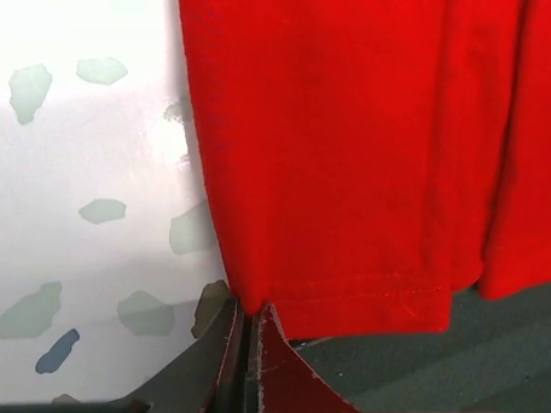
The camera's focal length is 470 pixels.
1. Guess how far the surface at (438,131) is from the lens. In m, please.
0.151 m.
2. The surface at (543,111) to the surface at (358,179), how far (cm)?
7.7 cm.
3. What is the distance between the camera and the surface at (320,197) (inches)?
5.7 in.
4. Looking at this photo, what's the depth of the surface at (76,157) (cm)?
11.8 cm.
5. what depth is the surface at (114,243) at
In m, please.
0.129 m.
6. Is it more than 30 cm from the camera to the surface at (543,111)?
No.
